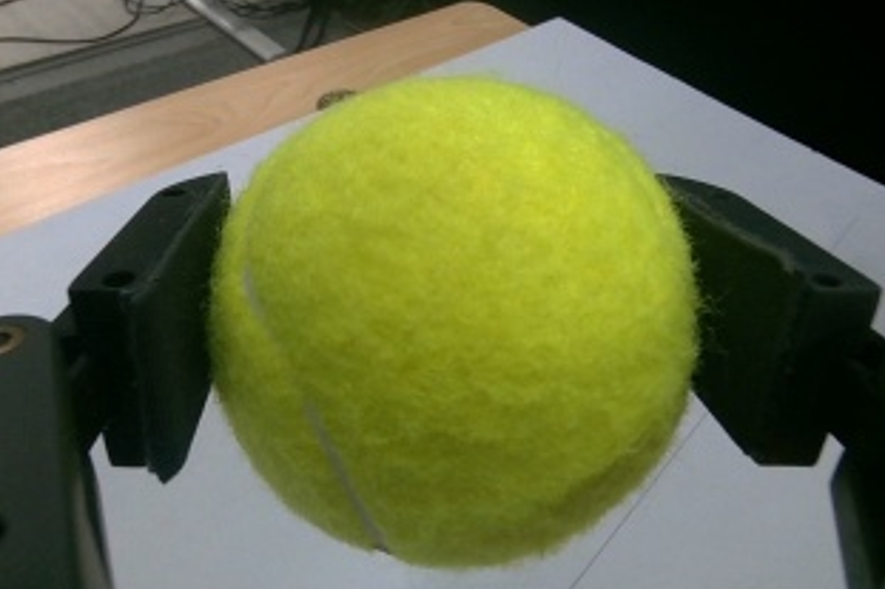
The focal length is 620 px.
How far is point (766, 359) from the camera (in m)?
0.082
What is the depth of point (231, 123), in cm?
44.1
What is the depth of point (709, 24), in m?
1.135
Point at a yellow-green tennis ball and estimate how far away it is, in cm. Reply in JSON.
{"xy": [453, 305], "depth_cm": 7.2}
